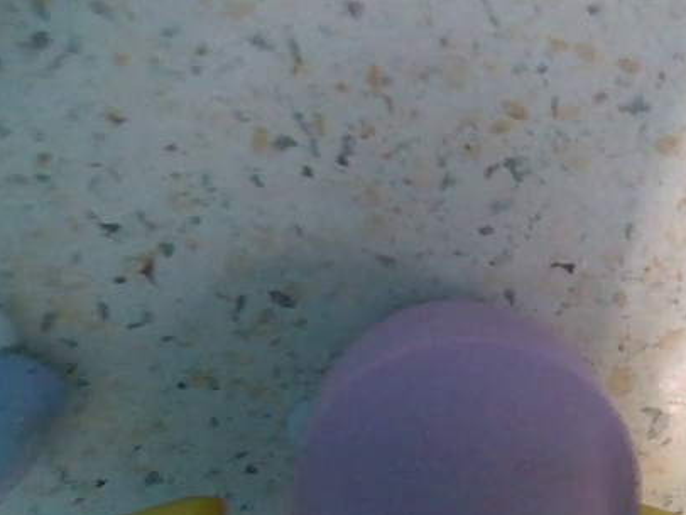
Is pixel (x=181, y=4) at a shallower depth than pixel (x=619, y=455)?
no
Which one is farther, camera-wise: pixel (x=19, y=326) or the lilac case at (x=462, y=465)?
pixel (x=19, y=326)
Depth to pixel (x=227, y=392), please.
about 9.7 centimeters
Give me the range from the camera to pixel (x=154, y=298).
about 9.5 centimeters
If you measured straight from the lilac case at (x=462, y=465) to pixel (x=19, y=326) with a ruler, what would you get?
about 6.7 centimeters
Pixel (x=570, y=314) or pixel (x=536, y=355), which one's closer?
pixel (x=536, y=355)
